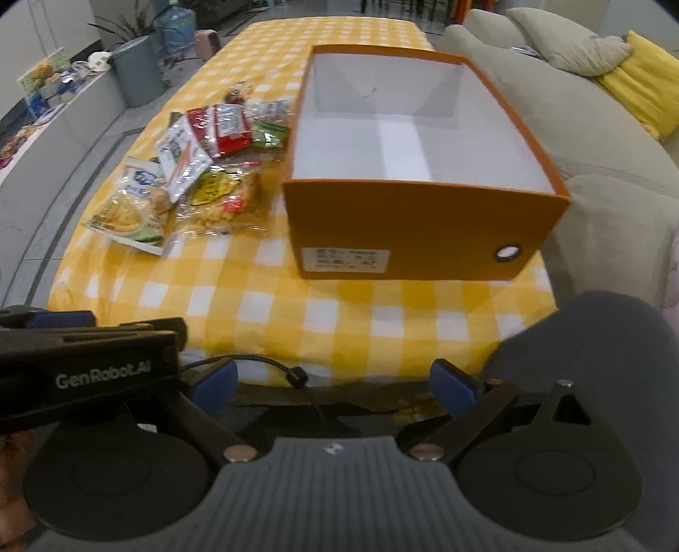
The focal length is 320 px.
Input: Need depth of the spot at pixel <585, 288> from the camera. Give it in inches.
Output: 14.3
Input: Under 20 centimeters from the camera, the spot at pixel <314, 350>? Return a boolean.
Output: false
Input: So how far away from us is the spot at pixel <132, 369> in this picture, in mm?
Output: 75
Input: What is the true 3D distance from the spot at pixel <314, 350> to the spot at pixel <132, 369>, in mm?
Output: 195
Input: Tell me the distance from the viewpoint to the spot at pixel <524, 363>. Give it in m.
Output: 0.204
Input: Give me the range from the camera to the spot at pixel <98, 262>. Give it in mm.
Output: 319
